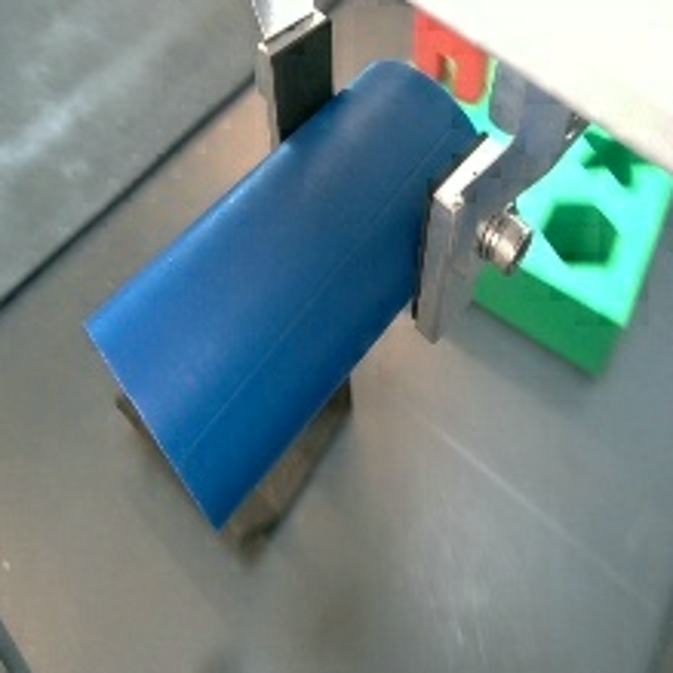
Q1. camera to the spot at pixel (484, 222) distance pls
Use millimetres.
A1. 107 mm

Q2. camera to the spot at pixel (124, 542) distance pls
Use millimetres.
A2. 317 mm

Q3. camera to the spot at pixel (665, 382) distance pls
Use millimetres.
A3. 333 mm

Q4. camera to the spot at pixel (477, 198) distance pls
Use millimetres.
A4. 103 mm

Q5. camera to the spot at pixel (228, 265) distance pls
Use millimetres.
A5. 107 mm

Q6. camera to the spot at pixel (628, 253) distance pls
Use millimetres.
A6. 322 mm

